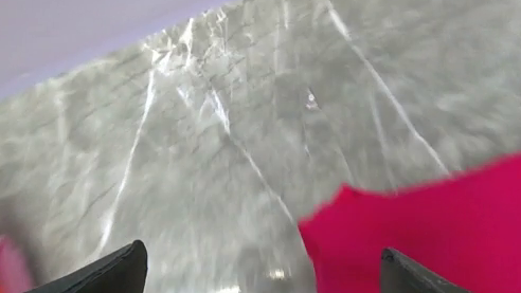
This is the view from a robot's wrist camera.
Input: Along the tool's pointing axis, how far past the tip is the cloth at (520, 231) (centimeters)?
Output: 6 centimeters
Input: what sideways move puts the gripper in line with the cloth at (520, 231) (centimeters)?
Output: right: 15 centimeters
